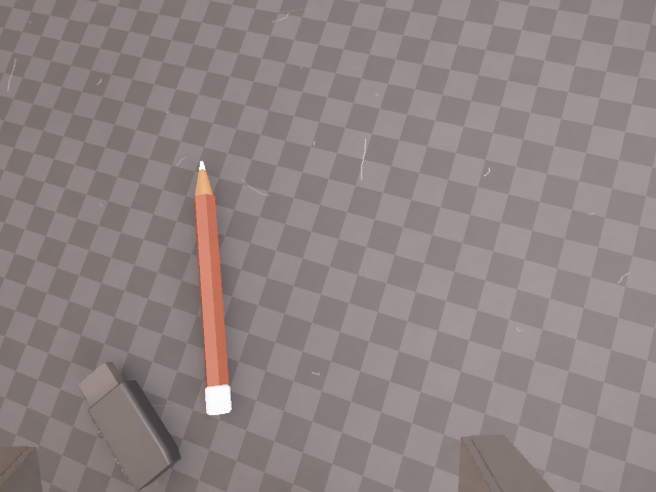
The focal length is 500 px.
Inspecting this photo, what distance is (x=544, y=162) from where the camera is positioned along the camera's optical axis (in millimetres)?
221

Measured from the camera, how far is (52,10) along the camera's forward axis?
0.916 ft

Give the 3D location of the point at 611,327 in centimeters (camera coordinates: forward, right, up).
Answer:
(20.4, 11.4, -3.3)

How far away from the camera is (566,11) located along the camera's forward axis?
234mm

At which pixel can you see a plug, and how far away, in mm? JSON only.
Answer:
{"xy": [129, 425], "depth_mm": 210}

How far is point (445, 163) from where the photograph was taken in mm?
227

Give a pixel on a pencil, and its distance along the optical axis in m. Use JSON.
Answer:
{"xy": [211, 298], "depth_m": 0.220}

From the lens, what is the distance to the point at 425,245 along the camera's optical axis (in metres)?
0.22

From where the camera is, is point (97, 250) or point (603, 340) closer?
point (603, 340)

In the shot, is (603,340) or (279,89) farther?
(279,89)

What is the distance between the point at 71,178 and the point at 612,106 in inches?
10.33

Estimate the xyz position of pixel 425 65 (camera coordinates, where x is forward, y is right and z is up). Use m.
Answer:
(0.239, 0.047, 0.087)

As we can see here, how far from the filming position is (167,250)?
0.783 ft

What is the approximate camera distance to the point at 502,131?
0.743 feet

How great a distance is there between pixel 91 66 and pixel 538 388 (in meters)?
0.27

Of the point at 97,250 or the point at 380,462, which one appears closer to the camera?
the point at 380,462

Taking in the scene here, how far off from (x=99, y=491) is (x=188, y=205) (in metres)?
0.14

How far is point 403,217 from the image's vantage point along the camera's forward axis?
225 mm

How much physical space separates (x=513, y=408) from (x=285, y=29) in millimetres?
208
